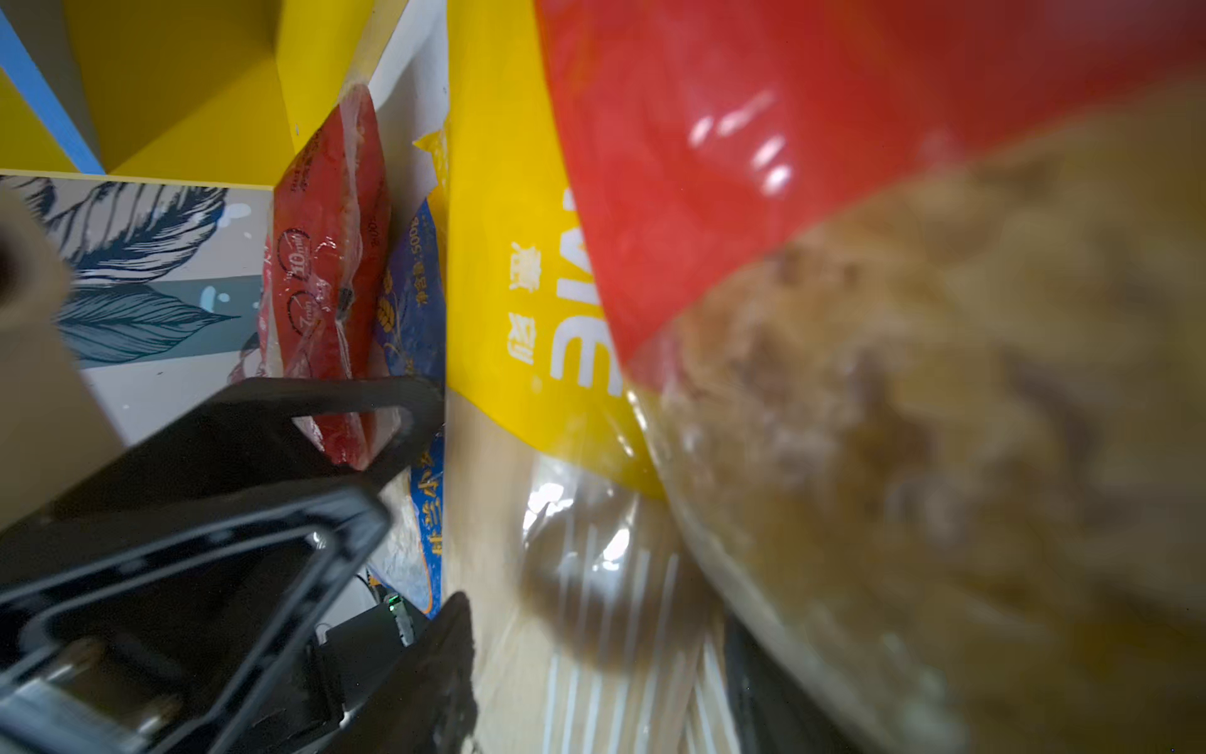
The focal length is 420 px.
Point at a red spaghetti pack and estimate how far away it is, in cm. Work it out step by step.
Location: (324, 257)
Edges: (272, 226), (385, 236)
Span in the image = √((385 - 272)² + (236 - 226)²) = 113 px
Physical span ≈ 5.1 cm
Depth = focal length × physical span / span in the image = 420 × 5.1 / 113 = 19.0 cm
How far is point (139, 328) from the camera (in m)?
0.480
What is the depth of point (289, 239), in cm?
19.4
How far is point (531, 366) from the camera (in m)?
0.086
